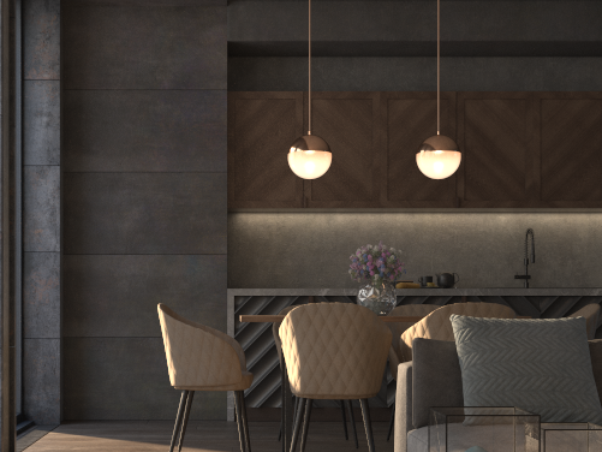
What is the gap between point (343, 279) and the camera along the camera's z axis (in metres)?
8.23

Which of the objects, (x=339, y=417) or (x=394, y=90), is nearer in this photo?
(x=339, y=417)

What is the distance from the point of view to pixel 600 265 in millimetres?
8379

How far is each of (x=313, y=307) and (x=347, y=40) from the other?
11.2 feet

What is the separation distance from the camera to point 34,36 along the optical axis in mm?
7396

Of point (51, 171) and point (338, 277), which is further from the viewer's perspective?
point (338, 277)

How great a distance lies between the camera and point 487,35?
7959mm

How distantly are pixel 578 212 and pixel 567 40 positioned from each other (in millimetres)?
1309

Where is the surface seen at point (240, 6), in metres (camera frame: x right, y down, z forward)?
(-0.44, -1.59, 7.85)

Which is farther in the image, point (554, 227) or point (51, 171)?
point (554, 227)

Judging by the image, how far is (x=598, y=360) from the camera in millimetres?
4175

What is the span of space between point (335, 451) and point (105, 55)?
3.49 metres

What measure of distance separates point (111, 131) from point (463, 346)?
4.31m

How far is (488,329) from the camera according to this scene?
162 inches

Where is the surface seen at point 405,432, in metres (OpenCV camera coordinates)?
(0.42, 0.83, 4.24)

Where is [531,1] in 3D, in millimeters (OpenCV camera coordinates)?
(1665, -1615, 7998)

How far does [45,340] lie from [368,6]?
132 inches

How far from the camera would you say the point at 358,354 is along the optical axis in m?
4.95

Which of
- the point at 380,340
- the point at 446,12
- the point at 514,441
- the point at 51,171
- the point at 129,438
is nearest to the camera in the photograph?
the point at 514,441

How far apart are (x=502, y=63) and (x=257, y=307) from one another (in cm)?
275

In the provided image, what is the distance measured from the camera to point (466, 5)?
7966 millimetres

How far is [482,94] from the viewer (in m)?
8.06

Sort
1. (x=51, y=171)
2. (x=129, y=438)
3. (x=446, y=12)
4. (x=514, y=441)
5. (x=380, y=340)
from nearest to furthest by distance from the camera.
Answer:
(x=514, y=441) < (x=380, y=340) < (x=129, y=438) < (x=51, y=171) < (x=446, y=12)
